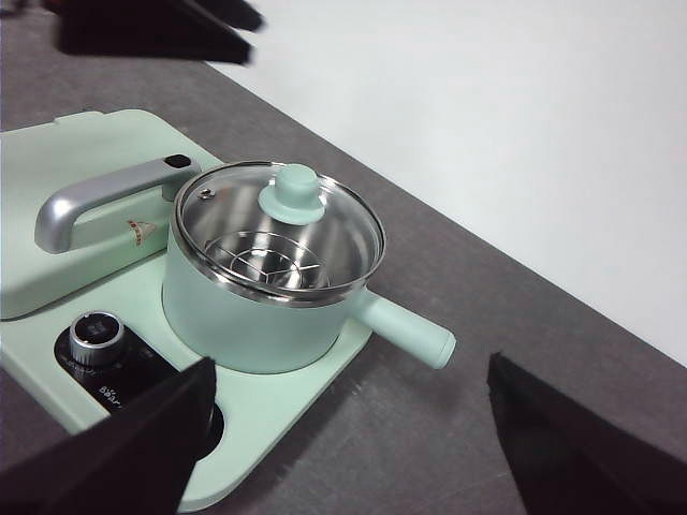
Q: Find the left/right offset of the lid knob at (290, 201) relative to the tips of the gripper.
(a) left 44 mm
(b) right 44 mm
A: a
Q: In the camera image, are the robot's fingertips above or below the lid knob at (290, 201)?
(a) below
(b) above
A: a
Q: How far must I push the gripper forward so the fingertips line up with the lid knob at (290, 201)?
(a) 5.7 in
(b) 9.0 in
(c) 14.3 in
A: b
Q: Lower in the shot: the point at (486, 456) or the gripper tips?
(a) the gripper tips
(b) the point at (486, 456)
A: b
